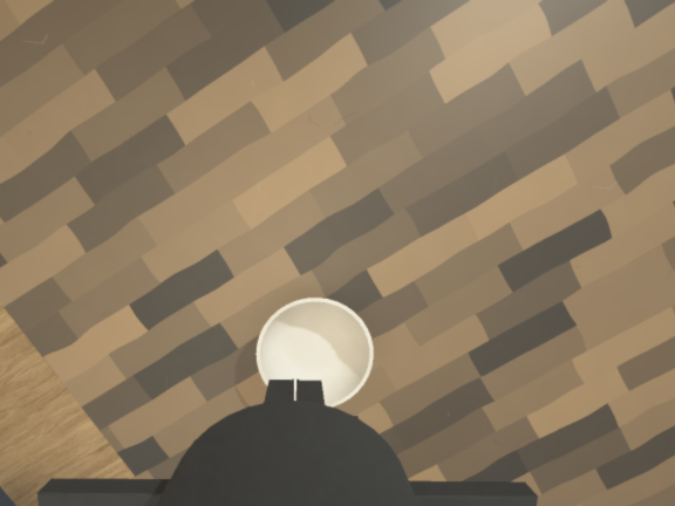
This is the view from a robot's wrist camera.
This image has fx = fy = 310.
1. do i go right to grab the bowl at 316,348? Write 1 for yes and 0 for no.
1
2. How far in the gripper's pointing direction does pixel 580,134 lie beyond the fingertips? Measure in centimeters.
13.4 centimeters
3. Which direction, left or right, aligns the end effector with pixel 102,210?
Left
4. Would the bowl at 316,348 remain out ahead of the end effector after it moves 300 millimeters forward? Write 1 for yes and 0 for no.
0
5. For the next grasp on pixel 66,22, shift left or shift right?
Left
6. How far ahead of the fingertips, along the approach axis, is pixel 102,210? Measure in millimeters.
138 millimeters
